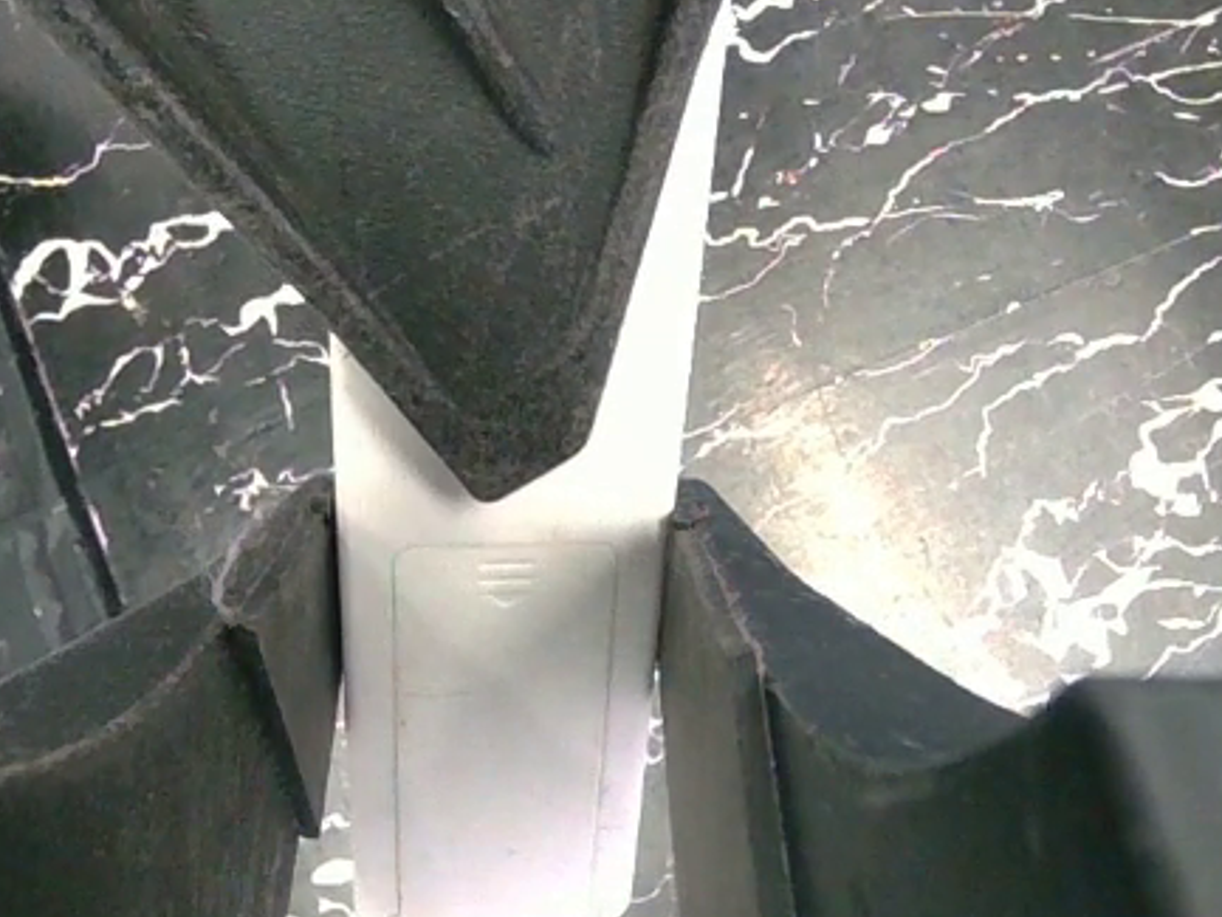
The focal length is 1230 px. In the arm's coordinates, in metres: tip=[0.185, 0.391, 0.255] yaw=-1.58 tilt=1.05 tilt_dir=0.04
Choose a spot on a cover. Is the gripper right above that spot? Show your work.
Cover: pixel (498, 780)
Spot straight below the gripper: (502, 507)
Gap right in the image ≈ -0.001 m
Gap up in the image ≈ -0.032 m
Image right, in the arm's axes = (cos(yaw), sin(yaw)) = (cos(-1.58), sin(-1.58)) = (-0.009, -1.000)
Image up, in the arm's axes = (-sin(yaw), cos(yaw)) = (1.000, -0.009)
Move = gap right × image right + gap up × image up = -0.001 × (-0.009, -1.000) + (-0.032) × (1.000, -0.009) = (-0.032, 0.001) m
Goal = tip + move = (0.185, 0.391) + (-0.032, 0.001) = (0.153, 0.392) m
Length of the move = √((-0.032)² + 0.001²) = 0.032 m
Lined up (within 0.02 m)? 0.032 ≥ 0.02, so no
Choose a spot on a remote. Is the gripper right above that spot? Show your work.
Remote: pixel (670, 339)
Spot straight below the gripper: (502, 507)
Gap right in the image ≈ 0.021 m
Gap up in the image ≈ 0.013 m
Image right, in the arm's axes = (cos(yaw), sin(yaw)) = (cos(-1.58), sin(-1.58)) = (-0.009, -1.000)
Image up, in the arm's axes = (-sin(yaw), cos(yaw)) = (1.000, -0.009)
Move = gap right × image right + gap up × image up = 0.021 × (-0.009, -1.000) + 0.013 × (1.000, -0.009) = (0.013, -0.021) m
Goal = tip + move = (0.185, 0.391) + (0.013, -0.021) = (0.198, 0.370) m
Length of the move = √(0.013² + (-0.021)²) = 0.025 m
Lined up (within 0.02 m)? 0.025 ≥ 0.02, so no
